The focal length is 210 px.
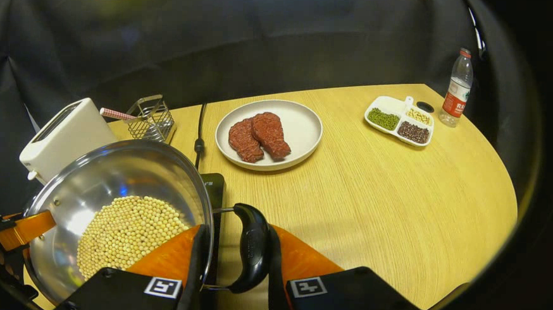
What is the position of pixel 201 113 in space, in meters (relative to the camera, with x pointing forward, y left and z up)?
(0.443, 0.173, 0.111)

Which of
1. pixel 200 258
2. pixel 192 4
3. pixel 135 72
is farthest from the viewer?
pixel 135 72

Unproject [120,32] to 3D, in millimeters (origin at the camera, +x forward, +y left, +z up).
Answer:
(302, 367, 348)

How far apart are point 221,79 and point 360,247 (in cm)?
49.6

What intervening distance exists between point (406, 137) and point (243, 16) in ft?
1.493

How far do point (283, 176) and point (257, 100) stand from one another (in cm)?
28.0

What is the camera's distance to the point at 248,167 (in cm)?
30.7

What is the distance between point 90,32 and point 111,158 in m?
0.470

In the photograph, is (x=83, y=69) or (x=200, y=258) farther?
(x=83, y=69)

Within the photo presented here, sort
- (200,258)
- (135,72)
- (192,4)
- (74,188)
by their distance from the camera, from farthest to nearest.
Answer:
1. (135,72)
2. (192,4)
3. (74,188)
4. (200,258)

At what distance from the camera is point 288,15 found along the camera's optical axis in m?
0.377

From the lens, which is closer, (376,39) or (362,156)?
(362,156)

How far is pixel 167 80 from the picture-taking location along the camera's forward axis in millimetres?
436

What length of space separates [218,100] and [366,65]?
0.444m

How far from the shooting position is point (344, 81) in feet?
1.743

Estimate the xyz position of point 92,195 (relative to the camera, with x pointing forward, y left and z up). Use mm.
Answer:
(186, 241, -70)

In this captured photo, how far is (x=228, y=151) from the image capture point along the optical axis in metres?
0.336

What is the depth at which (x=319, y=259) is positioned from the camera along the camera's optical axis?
98 mm

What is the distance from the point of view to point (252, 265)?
0.100 m

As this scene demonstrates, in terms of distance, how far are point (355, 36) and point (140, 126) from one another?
0.595 meters

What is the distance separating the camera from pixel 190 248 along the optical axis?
0.340ft

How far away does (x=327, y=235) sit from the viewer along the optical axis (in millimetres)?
238

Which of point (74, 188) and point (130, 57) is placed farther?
point (130, 57)
